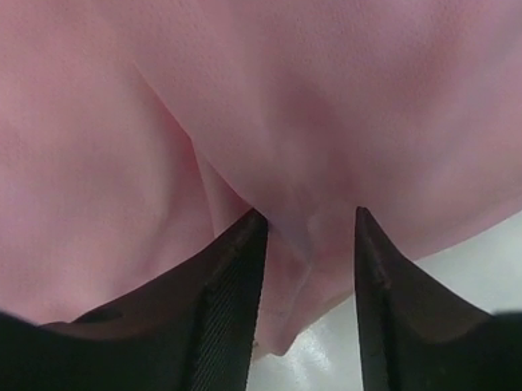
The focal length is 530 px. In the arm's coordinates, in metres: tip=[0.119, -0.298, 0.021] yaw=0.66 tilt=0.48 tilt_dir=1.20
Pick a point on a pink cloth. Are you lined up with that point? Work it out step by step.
Pink cloth: at (169, 31)
Spot straight below the gripper: (302, 207)
Offset right in the image ≈ -0.028 m
Offset up in the image ≈ 0.058 m
Image right, in the arm's axes = (cos(yaw), sin(yaw)) = (cos(0.66), sin(0.66)) = (0.790, 0.613)
Image up, in the arm's axes = (-sin(yaw), cos(yaw)) = (-0.613, 0.790)
Move = offset right * image right + offset up * image up = -0.028 * (0.790, 0.613) + 0.058 * (-0.613, 0.790) = (-0.058, 0.029) m
Goal = tip + move = (0.119, -0.298) + (-0.058, 0.029) = (0.061, -0.269) m
Distance to move = sqrt((-0.058)^2 + 0.029^2) = 0.065 m
Lined up (within 0.02 m)? 0.065 >= 0.02, so no
